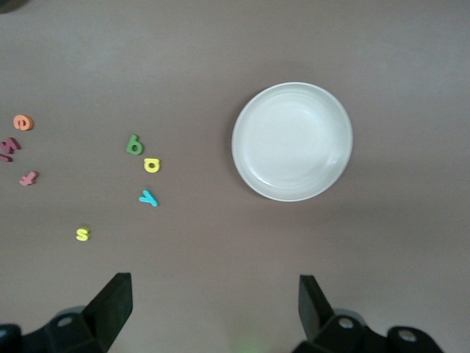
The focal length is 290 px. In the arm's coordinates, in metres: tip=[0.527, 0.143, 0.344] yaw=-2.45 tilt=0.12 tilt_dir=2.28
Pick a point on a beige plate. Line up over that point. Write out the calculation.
Beige plate: pixel (293, 142)
Going straight down, the gripper lands at: (228, 165)
Offset right in the picture ~ 0.113 m
Offset up in the picture ~ 0.040 m
Picture right, in the arm's axes = (cos(yaw), sin(yaw)) = (cos(-2.45), sin(-2.45)) = (-0.770, -0.638)
Picture up, in the arm's axes = (-sin(yaw), cos(yaw)) = (0.638, -0.770)
Move = offset right * picture right + offset up * picture up = 0.113 * (-0.770, -0.638) + 0.040 * (0.638, -0.770) = (-0.061, -0.103) m
Target = tip + move = (0.527, 0.143) + (-0.061, -0.103) = (0.466, 0.040) m
Length of the move = sqrt((-0.061)**2 + (-0.103)**2) = 0.120 m
Lined up to begin with (within 0.02 m)? 0.120 >= 0.02, so no
